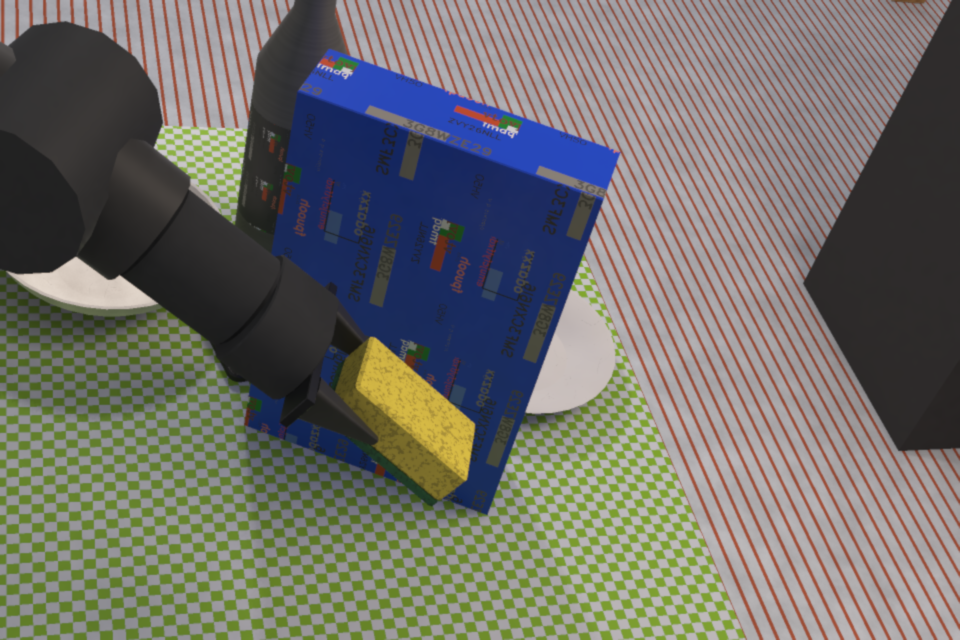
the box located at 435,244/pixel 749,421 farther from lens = Pixel 749,421
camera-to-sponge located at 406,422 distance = 782 millimetres
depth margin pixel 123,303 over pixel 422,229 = 224 millimetres
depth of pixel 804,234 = 2622 millimetres
